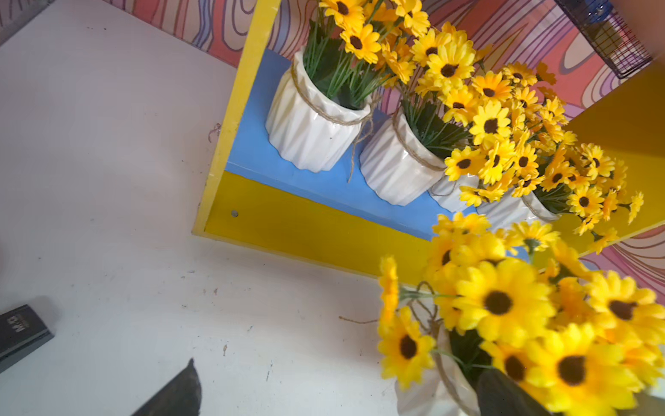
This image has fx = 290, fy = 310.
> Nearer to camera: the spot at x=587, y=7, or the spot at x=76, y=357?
spot at x=76, y=357
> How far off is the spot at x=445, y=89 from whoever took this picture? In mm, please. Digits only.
235
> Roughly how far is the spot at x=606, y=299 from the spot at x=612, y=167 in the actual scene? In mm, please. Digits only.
283
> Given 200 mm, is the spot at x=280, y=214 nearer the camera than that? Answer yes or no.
No.
